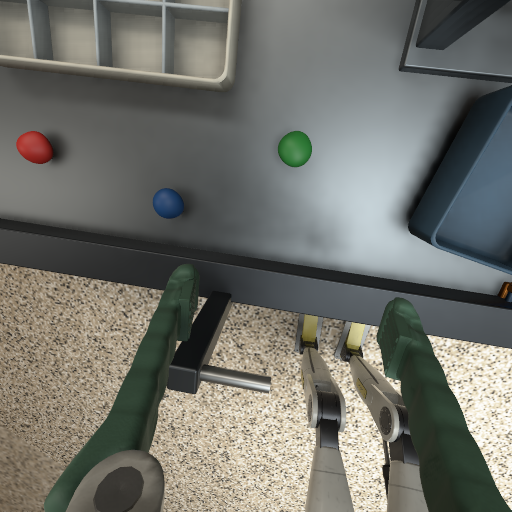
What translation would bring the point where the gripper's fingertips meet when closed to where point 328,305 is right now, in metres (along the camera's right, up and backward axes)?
(0.048, -0.017, -0.083)

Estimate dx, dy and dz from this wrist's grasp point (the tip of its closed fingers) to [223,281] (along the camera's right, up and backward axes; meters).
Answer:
(-0.052, 0.006, -0.087)

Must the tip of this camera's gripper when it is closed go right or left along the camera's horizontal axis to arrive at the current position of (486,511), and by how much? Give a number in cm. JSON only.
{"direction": "right", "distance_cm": 3.4}

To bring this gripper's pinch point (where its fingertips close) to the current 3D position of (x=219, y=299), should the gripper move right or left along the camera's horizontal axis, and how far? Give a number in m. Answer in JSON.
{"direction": "left", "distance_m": 0.054}

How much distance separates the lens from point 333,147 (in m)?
0.240

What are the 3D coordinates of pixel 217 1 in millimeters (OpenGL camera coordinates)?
(-30, 200, -213)

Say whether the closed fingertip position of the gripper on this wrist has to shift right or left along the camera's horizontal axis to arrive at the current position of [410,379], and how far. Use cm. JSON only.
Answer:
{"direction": "right", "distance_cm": 4.6}

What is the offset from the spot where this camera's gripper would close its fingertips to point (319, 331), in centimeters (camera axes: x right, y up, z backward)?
(26.4, -30.8, -104.2)

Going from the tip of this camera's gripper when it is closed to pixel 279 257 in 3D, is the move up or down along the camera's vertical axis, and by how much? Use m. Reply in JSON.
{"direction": "up", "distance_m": 0.029}

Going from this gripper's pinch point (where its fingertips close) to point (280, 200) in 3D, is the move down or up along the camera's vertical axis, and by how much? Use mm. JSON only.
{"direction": "up", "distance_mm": 83}

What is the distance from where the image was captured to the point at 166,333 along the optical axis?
0.114 metres

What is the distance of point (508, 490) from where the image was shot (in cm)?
141.4

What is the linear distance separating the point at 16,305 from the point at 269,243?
1.695m

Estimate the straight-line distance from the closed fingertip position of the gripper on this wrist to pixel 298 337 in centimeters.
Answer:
113.1

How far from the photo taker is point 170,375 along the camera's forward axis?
0.551 feet

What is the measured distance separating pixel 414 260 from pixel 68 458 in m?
2.389

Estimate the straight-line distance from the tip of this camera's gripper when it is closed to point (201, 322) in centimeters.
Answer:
7.7

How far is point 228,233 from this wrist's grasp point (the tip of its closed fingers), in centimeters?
12.5

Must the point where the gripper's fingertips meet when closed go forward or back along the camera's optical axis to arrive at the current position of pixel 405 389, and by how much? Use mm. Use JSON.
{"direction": "back", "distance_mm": 54}

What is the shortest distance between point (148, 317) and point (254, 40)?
131.1cm
